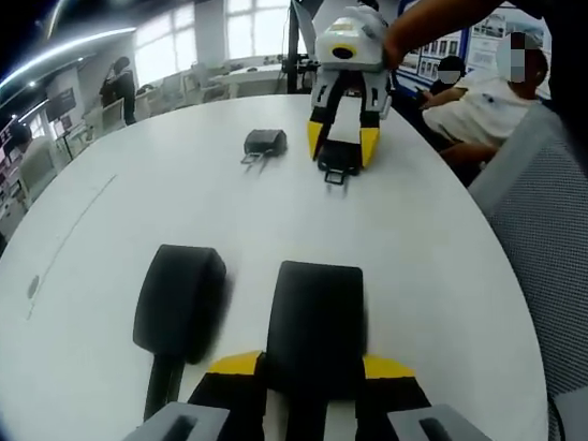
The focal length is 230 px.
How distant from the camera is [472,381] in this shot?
0.296 feet

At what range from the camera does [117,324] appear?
12.8cm

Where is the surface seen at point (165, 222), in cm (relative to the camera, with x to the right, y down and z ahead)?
(-13.5, -0.1, 21.2)

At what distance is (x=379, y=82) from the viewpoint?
0.777 ft

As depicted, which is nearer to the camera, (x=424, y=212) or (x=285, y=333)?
(x=285, y=333)

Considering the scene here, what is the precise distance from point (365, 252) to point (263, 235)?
0.289ft

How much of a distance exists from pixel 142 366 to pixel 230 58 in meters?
4.67

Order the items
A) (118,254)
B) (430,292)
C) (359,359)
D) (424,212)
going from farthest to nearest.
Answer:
(424,212)
(118,254)
(430,292)
(359,359)

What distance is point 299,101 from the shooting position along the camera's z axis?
55.2cm

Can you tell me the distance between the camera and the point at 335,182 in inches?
9.86

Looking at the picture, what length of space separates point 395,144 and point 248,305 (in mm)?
348

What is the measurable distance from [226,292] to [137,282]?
0.287ft

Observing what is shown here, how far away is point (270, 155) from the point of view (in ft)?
1.00

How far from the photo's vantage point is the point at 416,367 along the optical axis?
0.353ft

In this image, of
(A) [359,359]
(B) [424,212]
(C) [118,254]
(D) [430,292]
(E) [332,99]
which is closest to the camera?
(A) [359,359]

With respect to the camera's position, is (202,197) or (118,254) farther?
(202,197)

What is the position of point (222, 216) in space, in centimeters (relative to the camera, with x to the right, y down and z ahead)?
(-7.0, -0.5, 21.5)

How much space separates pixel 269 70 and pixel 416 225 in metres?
2.23

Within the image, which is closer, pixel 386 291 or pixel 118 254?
pixel 386 291

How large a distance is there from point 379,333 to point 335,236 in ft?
0.30

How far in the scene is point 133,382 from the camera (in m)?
0.10

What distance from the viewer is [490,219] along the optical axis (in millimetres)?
218

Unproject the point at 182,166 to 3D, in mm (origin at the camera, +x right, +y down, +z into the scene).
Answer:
(-162, -82, 299)
